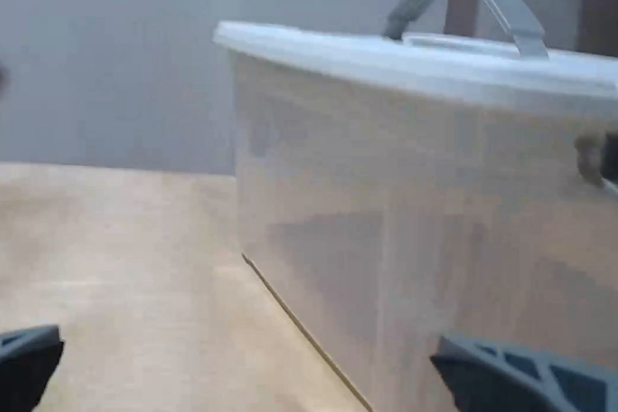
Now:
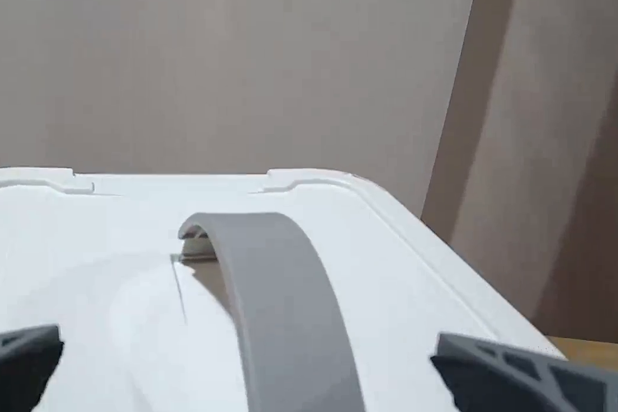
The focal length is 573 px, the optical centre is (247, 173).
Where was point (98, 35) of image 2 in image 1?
[120, 63]
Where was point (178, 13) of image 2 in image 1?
[192, 39]
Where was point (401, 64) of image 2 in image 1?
hidden
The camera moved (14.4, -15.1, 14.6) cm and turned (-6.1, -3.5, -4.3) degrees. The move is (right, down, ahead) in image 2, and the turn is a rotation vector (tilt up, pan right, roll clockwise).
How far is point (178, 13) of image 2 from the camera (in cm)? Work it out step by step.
Match in image 1: (192, 39)
Lens distortion: small
With the camera's turn undone = (192, 39) rotated by (6.1, 3.5, 4.3) degrees = (239, -29)
Disparity in x = 239 − 178 = 61 px
Pixels from centre = 239 − 247 = -8 px
Depth = (focal length × move right − pixels from centre × move ahead) / disparity = (573 × 14.4 − (-8) × 14.6) / 61 = (8251.2 − (-116.8)) / 61 = 8368 / 61 = 137.2 cm
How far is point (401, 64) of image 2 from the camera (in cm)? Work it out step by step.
Match in image 1: hidden, so can't triangulate
Depth by eye ≈ 120.7 cm
